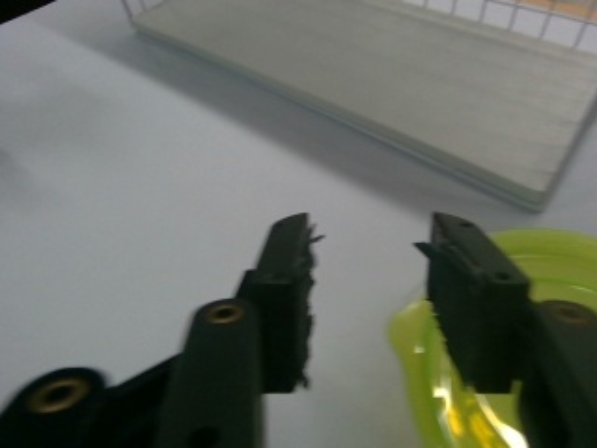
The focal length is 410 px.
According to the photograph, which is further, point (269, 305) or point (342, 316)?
point (342, 316)

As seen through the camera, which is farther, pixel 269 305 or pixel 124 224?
pixel 124 224

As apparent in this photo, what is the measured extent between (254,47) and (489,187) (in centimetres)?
22.1

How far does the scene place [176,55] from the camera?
373 mm

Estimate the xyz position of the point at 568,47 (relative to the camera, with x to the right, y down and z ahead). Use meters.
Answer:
(0.202, -0.132, 0.285)

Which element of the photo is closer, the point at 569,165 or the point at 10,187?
the point at 569,165

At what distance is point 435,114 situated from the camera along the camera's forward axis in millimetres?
257

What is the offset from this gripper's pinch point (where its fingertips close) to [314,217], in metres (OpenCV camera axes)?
(-0.009, -0.012, 0.129)

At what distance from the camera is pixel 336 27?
1.119 ft

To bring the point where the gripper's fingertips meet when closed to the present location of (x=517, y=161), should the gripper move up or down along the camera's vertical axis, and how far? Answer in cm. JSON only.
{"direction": "up", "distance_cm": 4.5}

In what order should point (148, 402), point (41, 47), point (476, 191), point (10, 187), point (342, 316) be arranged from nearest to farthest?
1. point (148, 402)
2. point (342, 316)
3. point (476, 191)
4. point (10, 187)
5. point (41, 47)

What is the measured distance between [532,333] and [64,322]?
0.231m

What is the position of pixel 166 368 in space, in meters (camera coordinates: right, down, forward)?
(-0.021, 0.024, 0.068)

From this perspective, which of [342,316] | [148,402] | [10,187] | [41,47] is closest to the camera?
[148,402]

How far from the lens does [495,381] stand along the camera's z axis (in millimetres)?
75

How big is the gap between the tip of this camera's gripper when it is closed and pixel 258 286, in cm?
4.3

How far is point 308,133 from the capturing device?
286mm

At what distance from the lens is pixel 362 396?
0.578 ft

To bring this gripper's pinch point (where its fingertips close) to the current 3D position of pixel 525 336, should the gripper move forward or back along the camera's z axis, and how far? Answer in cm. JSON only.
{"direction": "back", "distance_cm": 4.1}

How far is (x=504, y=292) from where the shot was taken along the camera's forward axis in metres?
0.070

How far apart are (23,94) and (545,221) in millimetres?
413

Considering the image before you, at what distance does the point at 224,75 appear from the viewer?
0.343m

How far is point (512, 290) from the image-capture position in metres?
0.070

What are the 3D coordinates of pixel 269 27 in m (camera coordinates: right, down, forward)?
(-0.024, -0.171, 0.355)

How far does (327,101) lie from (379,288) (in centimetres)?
14.2

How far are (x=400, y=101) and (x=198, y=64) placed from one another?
186mm

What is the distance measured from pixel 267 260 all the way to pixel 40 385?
0.139 ft
